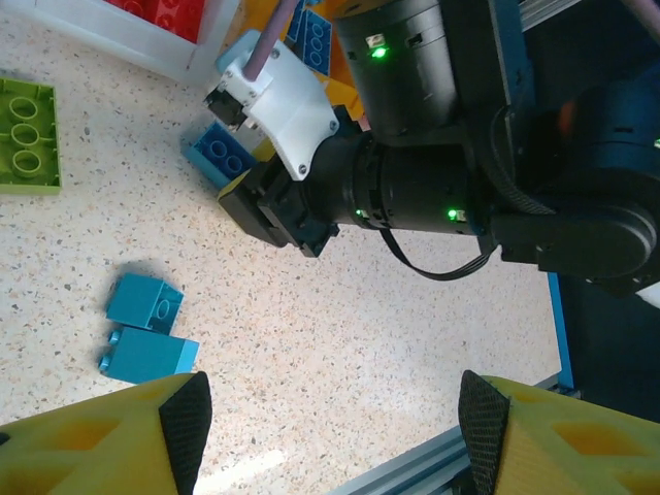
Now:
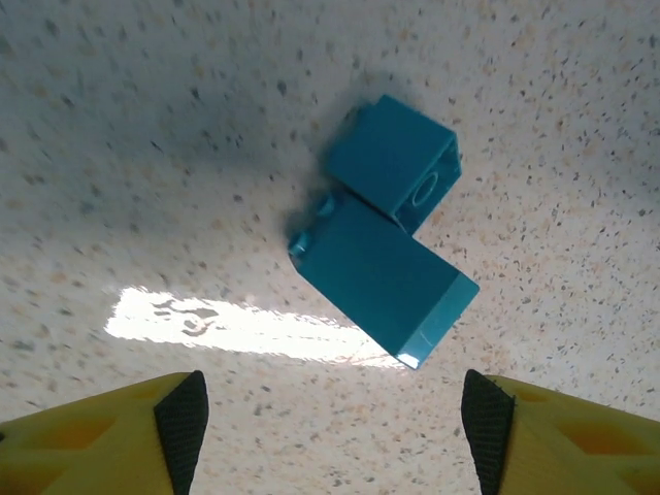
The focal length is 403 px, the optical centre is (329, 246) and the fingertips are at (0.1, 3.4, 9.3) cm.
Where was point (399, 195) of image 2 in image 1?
[146, 316]
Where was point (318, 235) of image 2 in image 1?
[112, 353]
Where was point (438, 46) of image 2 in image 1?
[149, 240]
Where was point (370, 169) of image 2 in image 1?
[129, 310]
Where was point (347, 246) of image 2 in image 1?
[130, 352]
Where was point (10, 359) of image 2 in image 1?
out of view
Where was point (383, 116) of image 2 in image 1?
[128, 283]
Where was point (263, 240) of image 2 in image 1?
[81, 370]
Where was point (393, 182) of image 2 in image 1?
[142, 311]
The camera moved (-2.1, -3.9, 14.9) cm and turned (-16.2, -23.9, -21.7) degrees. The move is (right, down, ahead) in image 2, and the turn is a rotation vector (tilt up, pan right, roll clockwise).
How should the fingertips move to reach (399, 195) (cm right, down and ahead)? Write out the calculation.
Same point in image 1: (146, 316)
Lens distortion: small
With the camera's turn undone = (146, 316) rotated by (16.2, 23.9, 21.7) degrees = (331, 165)
Parallax in x = 331 − 399 = -68 px
Pixels from centre = 331 − 329 = 2 px
Depth = (focal length × move right − pixels from centre × move ahead) ÷ parallax = (403 × (-2.1) − 2 × 14.9) ÷ (-68) = (-846.3 − 29.8) ÷ (-68) = -876.1 ÷ (-68) = 12.9 cm
Right of the camera = (x − centre x) × depth ÷ focal length = (399 − 329) × 12.9 ÷ 403 = 2.2 cm
Down from the camera = (y − centre y) × depth ÷ focal length = (195 − 246) × 12.9 ÷ 403 = -1.6 cm
Offset = (right, down, depth) − fingertips = (2.2, -1.6, 12.9) − (0.1, 3.4, 9.3) = (2.1, -5.0, 3.6) cm
Would the fingertips close on that exact spot? no
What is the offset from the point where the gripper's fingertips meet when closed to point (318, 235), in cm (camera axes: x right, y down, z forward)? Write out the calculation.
Same point in image 1: (112, 353)
Lens distortion: small
With the camera's turn undone = (112, 353) rotated by (16.2, 23.9, 21.7) degrees = (296, 186)
Parallax in y = 186 − 235 = -49 px
Pixels from centre = 186 − 246 = -60 px
Depth = (focal length × move down − pixels from centre × move ahead) ÷ parallax = (403 × (-3.9) − (-60) × 14.9) ÷ (-49) = (-1571.7 − (-894)) ÷ (-49) = -677.7 ÷ (-49) = 13.8 cm
Right of the camera = (x − centre x) × depth ÷ focal length = (318 − 329) × 13.8 ÷ 403 = -0.4 cm
Down from the camera = (y − centre y) × depth ÷ focal length = (235 − 246) × 13.8 ÷ 403 = -0.4 cm
Offset = (right, down, depth) − fingertips = (-0.4, -0.4, 13.8) − (0.1, 3.4, 9.3) = (-0.5, -3.8, 4.5) cm
Would the fingertips close on that exact spot? no
